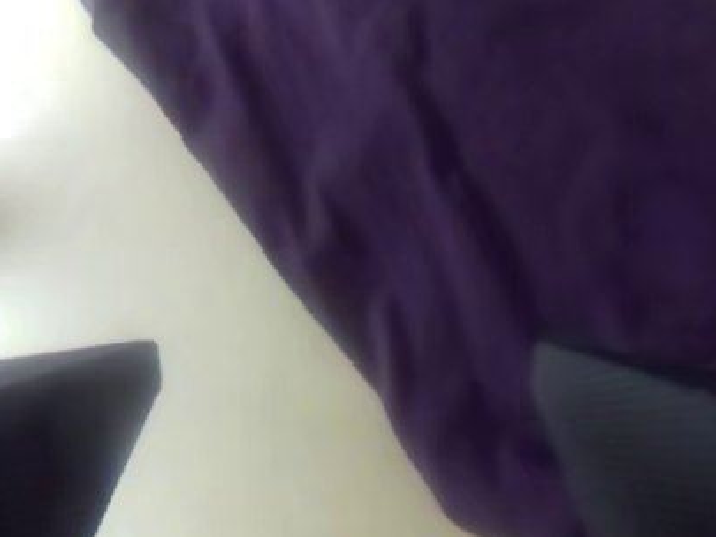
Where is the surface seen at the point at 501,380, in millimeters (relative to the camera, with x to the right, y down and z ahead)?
(43, 34, 177)

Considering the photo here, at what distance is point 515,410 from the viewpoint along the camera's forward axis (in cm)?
17.5

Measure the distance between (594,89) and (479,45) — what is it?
0.135 ft

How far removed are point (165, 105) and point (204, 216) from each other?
2.12 inches

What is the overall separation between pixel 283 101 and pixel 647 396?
179 millimetres

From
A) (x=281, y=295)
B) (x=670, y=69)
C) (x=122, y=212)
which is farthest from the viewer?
(x=122, y=212)

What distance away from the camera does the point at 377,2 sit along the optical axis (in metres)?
0.20

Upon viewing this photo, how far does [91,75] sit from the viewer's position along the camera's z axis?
28.6cm

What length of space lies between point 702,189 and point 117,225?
0.779 feet

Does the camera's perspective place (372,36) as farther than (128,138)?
No

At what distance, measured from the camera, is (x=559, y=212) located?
0.17m

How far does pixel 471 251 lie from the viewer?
0.18 metres

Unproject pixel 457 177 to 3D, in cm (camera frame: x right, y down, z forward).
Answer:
(3.1, -2.8, 18.6)

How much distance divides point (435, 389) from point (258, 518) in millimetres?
93

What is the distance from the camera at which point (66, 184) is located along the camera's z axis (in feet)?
0.93

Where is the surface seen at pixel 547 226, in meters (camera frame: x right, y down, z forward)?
(0.057, -0.012, 0.176)

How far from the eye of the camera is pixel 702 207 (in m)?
0.16

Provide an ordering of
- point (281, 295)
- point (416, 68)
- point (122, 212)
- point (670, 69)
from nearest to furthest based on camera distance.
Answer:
point (670, 69) < point (416, 68) < point (281, 295) < point (122, 212)

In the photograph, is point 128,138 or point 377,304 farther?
point 128,138

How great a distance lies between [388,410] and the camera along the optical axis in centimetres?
19.5

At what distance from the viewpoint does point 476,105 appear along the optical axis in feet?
0.61

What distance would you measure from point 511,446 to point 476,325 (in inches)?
1.53

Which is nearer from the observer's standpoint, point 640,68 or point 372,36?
point 640,68
